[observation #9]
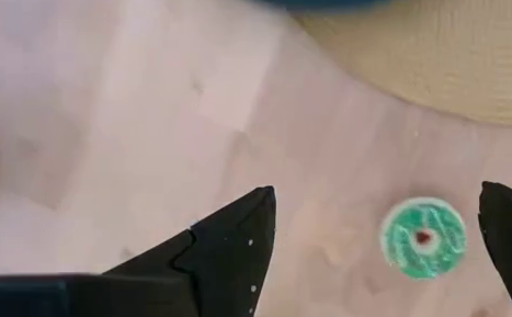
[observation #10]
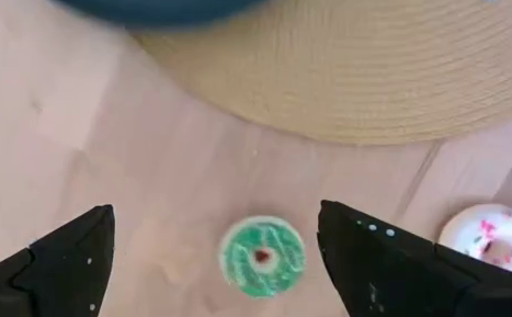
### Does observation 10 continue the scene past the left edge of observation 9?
No

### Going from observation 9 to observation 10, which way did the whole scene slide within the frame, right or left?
Left

